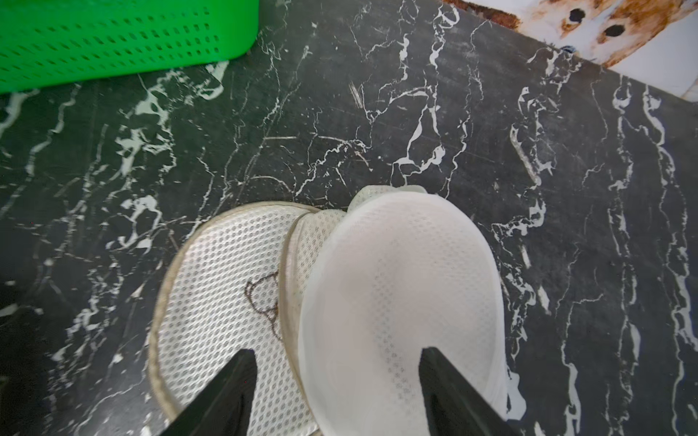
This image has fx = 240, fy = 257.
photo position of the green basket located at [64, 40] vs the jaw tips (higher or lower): higher
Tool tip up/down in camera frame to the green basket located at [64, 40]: up
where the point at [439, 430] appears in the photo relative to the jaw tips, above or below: below
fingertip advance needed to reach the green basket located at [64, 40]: 6 inches
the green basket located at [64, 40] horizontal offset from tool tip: 8 inches to the left
